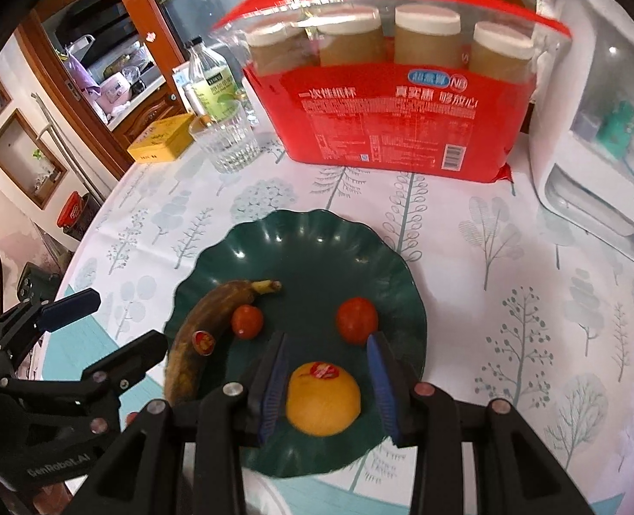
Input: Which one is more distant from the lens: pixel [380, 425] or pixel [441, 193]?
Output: Pixel [441, 193].
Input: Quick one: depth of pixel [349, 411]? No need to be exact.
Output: Approx. 15 cm.
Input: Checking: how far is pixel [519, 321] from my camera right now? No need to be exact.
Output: Approx. 18 cm.
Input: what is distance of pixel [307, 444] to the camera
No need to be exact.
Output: Approx. 17 cm.
